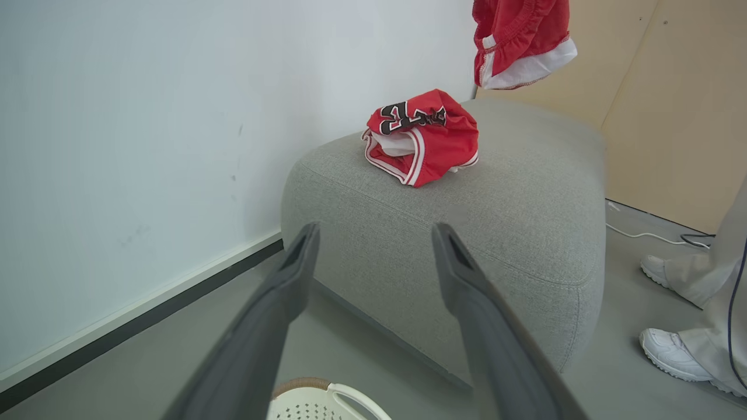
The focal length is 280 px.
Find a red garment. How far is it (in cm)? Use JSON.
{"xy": [418, 137], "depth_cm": 42.4}
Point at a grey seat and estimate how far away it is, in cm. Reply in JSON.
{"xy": [520, 203], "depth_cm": 42.6}
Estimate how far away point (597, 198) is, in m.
0.526
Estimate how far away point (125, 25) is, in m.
0.344
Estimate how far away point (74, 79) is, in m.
0.325
